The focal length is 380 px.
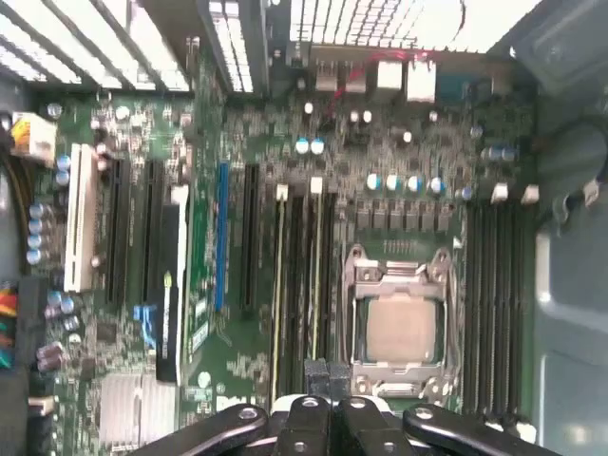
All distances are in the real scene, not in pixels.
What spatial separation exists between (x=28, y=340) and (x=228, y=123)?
0.568 feet

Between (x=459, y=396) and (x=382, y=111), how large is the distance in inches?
7.49

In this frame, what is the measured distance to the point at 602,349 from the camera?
196mm

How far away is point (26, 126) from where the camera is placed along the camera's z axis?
0.21m

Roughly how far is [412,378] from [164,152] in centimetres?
21.1

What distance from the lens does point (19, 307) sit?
206mm

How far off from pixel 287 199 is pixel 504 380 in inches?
7.16

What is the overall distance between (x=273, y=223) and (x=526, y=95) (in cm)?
19.1

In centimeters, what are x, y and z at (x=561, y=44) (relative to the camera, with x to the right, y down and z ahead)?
(12.3, -9.0, 17.7)

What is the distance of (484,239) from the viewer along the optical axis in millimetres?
244

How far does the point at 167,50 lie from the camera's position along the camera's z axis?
7.18 inches

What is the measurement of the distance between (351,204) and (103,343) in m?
0.18

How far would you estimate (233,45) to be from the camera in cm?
17.5

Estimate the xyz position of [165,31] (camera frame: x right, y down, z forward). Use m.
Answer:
(-0.060, -0.088, 0.163)

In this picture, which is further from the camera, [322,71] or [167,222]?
[322,71]

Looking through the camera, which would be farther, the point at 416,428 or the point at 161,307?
the point at 161,307

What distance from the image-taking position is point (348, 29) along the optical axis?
0.19 m

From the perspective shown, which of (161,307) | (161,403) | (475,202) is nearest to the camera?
(161,307)

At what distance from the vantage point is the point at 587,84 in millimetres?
186

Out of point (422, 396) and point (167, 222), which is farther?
point (422, 396)

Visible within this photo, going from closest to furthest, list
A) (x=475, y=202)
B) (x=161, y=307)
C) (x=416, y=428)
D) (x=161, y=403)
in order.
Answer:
(x=416, y=428), (x=161, y=307), (x=161, y=403), (x=475, y=202)

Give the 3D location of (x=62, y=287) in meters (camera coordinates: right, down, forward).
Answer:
(-0.146, 0.033, 0.226)

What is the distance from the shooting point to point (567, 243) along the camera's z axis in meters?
0.23
